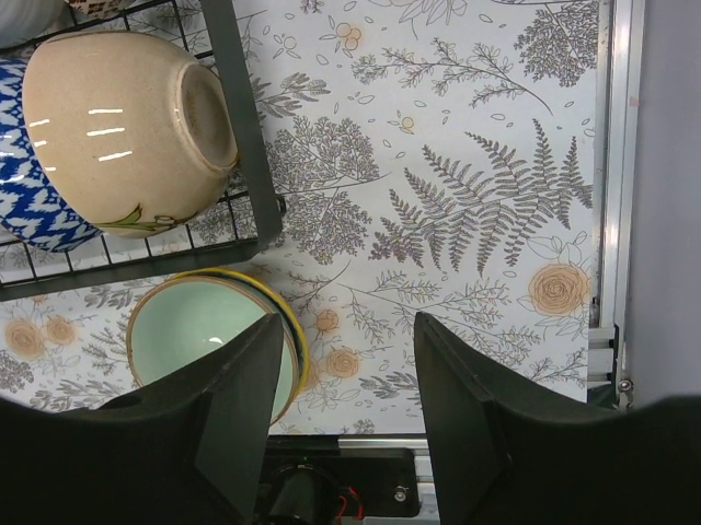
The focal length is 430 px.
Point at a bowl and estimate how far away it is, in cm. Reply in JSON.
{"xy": [137, 150], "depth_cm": 20.5}
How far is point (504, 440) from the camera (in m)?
0.06
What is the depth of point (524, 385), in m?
0.08
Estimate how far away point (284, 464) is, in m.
0.39
